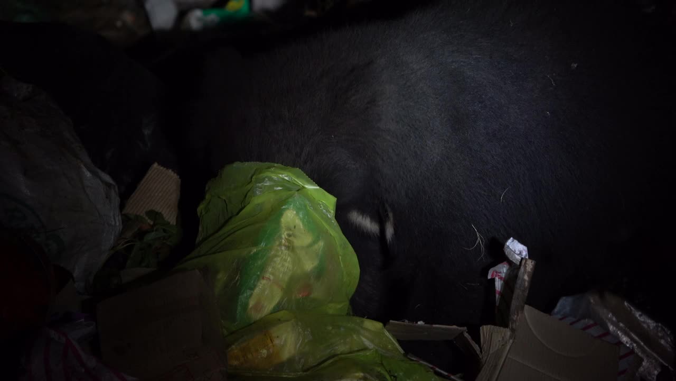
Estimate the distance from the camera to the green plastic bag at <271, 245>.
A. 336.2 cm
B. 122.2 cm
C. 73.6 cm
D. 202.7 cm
C.
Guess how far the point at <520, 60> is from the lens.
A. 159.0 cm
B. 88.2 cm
B.
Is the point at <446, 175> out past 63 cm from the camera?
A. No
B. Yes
B.
